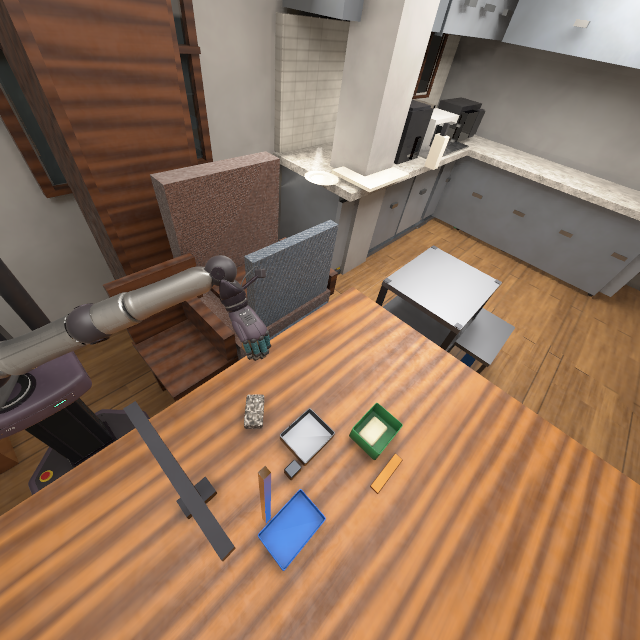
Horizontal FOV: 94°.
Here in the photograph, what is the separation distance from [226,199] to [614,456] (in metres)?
2.968

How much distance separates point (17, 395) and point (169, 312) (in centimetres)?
82.2

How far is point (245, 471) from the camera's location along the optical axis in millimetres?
1023

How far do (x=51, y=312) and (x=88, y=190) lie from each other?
1.137m

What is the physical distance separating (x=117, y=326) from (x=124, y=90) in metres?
1.157

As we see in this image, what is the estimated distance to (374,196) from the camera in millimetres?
2561

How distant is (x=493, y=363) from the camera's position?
8.026ft

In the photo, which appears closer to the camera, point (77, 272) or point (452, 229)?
point (77, 272)

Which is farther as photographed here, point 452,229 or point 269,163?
point 452,229

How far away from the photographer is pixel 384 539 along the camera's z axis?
941 mm

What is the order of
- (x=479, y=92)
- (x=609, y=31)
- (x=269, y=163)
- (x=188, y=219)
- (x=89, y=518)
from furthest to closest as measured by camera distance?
(x=479, y=92), (x=609, y=31), (x=269, y=163), (x=188, y=219), (x=89, y=518)

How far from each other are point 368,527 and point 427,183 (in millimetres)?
3364

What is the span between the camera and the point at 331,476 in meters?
1.046

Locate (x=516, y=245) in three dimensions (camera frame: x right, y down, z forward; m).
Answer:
(2.307, -0.875, 3.495)

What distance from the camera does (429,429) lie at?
3.974ft

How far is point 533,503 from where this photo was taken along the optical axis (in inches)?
42.07

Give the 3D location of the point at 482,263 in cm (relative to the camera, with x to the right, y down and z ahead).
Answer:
(189.0, -65.7, 346.3)

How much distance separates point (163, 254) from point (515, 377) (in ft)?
8.900

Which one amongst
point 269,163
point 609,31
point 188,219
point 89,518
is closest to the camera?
point 89,518

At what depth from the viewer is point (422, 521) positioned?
0.987 meters

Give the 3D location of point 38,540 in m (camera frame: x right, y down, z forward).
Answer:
(-0.793, 0.621, 0.839)

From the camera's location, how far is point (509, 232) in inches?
137.06

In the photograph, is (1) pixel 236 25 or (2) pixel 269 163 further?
(1) pixel 236 25
